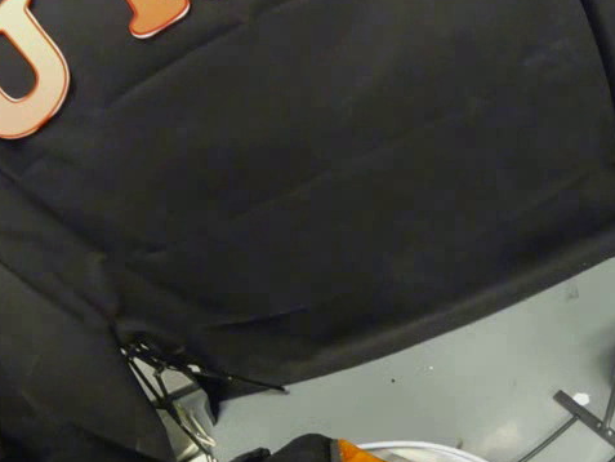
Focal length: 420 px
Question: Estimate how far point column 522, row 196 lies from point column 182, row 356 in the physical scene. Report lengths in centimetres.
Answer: Approx. 113.3 cm

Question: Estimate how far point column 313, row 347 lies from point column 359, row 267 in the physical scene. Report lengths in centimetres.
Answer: Approx. 37.7 cm

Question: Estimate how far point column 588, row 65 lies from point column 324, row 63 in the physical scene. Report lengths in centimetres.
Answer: Approx. 65.1 cm

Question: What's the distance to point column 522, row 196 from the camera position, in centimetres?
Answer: Approx. 95.1 cm

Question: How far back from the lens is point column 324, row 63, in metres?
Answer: Approx. 0.746 m

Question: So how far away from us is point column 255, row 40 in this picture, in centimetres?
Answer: Approx. 70.5 cm

